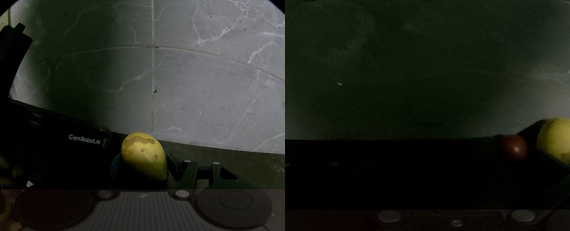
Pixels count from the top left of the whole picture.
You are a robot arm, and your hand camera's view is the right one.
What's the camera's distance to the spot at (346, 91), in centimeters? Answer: 15.1 centimeters
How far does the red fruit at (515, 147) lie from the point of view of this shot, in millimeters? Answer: 163 millimeters
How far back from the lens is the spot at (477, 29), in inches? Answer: 4.4 inches
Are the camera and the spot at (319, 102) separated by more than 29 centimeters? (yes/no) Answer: no
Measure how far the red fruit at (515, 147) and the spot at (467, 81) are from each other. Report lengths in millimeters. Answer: 64 millimeters
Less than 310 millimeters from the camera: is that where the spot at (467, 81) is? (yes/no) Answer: yes
